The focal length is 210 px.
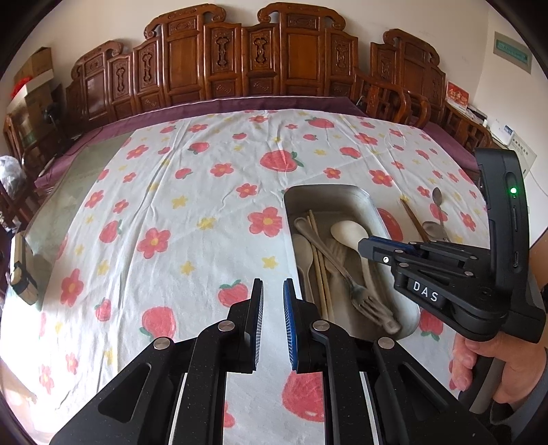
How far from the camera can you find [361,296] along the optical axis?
0.749 feet

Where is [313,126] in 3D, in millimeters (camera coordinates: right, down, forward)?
(109, -289, 513)

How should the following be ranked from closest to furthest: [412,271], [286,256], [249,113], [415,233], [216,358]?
[216,358] → [412,271] → [286,256] → [415,233] → [249,113]

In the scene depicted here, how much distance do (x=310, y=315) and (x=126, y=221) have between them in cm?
34.6

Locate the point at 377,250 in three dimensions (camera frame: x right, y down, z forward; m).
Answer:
(0.091, 0.015, 0.169)

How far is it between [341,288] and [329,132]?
1.379 feet

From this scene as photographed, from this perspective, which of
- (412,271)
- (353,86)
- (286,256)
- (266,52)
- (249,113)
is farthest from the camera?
(353,86)

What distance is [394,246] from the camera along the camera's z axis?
0.532ft

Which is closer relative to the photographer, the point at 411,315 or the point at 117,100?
the point at 411,315

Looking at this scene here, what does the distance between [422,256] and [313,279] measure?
12.9cm

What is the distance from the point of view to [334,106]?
0.942 m

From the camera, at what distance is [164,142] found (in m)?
0.462

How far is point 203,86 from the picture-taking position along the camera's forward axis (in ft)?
3.174

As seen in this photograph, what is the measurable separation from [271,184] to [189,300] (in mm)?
226

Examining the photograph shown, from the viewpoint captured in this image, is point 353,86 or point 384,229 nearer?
point 384,229

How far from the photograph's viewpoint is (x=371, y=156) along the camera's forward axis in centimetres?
43.4

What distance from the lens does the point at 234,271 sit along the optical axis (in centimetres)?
25.3

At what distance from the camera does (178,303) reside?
0.223 meters

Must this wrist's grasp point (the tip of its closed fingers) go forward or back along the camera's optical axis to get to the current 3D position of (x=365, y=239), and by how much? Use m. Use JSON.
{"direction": "forward", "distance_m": 0.058}

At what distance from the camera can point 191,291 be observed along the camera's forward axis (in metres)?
0.234

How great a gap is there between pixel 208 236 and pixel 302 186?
14.5 cm

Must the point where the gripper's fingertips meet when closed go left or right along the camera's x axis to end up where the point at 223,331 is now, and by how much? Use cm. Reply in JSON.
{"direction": "left", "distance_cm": 2.0}

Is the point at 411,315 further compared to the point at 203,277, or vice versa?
the point at 203,277

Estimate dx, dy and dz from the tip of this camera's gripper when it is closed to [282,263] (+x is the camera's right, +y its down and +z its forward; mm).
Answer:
(11, 3, 131)

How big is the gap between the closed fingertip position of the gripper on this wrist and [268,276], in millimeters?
122

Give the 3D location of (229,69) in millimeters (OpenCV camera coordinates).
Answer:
(-251, -936, 921)

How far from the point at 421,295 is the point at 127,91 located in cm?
160.7
